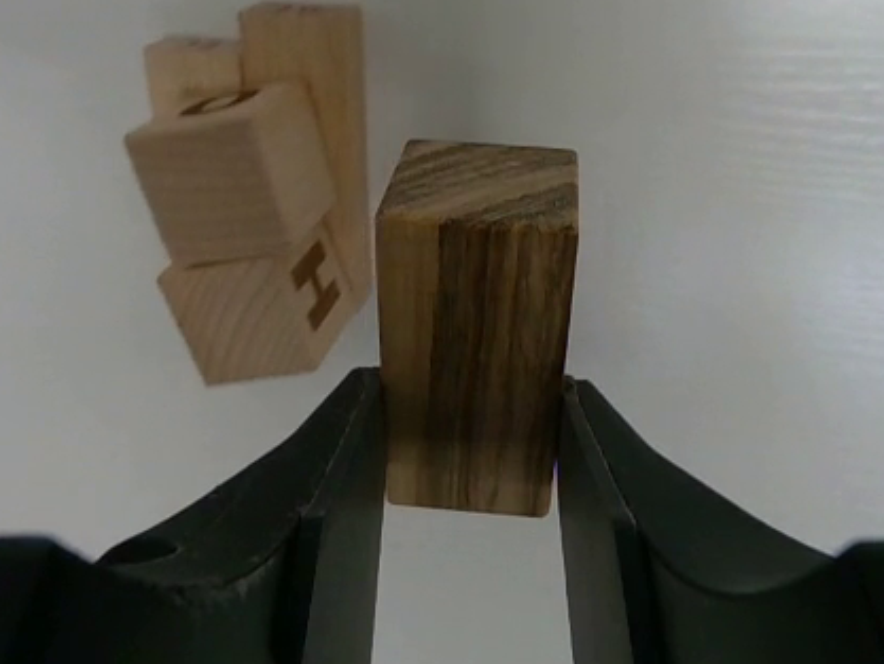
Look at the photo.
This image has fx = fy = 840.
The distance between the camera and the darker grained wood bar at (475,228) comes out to 119 mm.
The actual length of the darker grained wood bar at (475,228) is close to 65 mm.
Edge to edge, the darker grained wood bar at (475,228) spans 29 mm.
